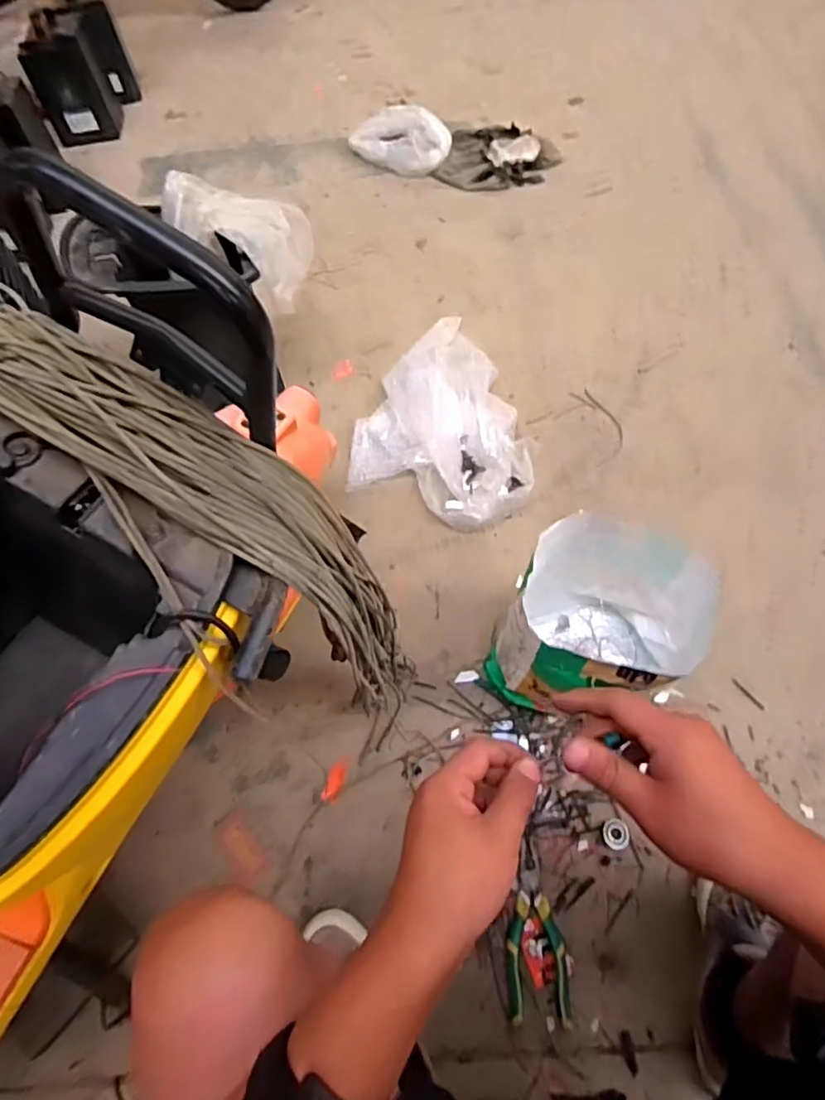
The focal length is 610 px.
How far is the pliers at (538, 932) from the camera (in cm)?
76.2
